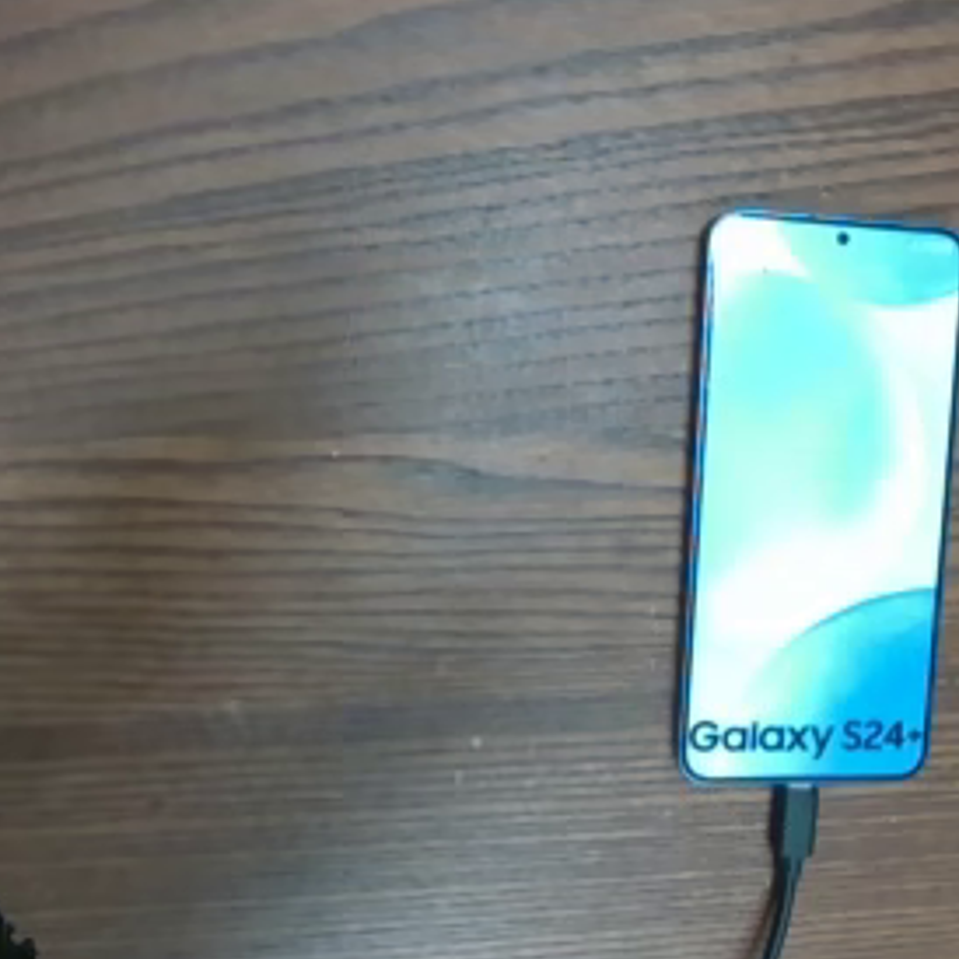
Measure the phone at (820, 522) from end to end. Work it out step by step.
Real size ≈ 15.6 cm
Edges: (804, 778), (839, 219)
Size in pixels = √((839 - 804)² + (778 - 219)²) = 560 px
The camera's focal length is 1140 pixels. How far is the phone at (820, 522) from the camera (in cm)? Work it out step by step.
Distance from the camera = focal length · real size / size in pixels = 1140 · 15.6 / 560 = 31.8 cm
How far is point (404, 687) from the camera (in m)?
0.31
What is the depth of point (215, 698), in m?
0.30
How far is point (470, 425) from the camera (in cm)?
30.5
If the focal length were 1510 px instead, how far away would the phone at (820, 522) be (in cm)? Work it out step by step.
Distance from the camera = focal length · real size / size in pixels = 1510 · 15.6 / 560 = 42.1 cm
